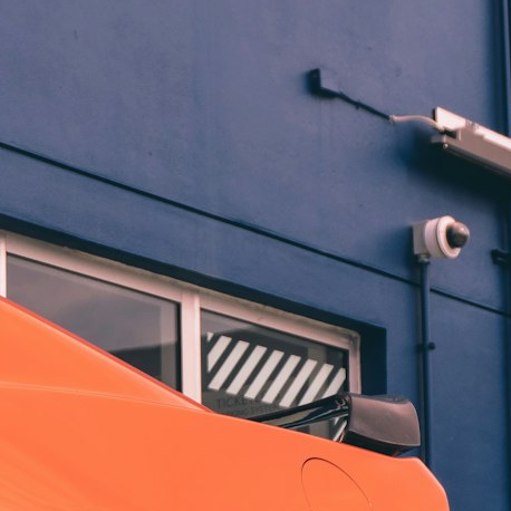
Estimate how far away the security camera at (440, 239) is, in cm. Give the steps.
Endpoints: (411, 239), (469, 239)
Real size: about 27.8 cm
Apparent size = 469 - 411 = 58 px
Focal length: about 1920 px
Distance from the camera = focal length * real size / apparent size = 1920 * 27.8 / 58 = 920.3 cm
